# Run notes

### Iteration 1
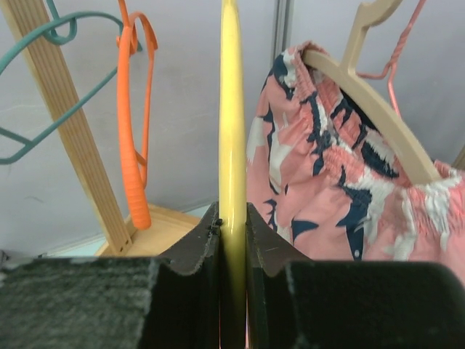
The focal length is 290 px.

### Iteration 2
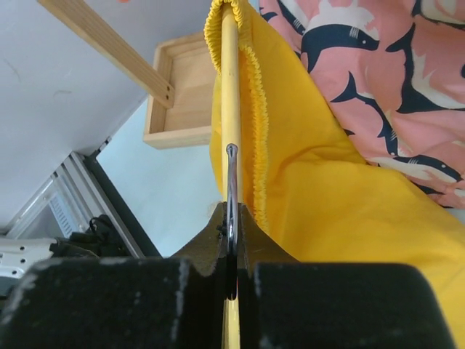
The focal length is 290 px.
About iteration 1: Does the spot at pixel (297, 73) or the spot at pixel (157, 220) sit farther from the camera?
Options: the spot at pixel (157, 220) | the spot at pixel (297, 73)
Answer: the spot at pixel (157, 220)
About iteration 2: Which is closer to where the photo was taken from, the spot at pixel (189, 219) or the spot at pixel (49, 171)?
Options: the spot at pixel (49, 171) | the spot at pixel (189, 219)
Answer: the spot at pixel (189, 219)
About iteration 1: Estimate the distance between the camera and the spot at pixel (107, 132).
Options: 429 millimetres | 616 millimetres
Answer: 616 millimetres
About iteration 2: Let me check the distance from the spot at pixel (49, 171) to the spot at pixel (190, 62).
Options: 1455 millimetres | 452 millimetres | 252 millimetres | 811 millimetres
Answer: 452 millimetres
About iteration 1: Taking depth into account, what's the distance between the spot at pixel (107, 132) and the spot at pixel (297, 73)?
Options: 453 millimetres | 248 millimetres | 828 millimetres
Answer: 453 millimetres
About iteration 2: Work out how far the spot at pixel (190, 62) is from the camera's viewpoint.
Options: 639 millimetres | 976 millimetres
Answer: 639 millimetres
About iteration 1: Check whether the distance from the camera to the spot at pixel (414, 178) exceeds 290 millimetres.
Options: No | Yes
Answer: No
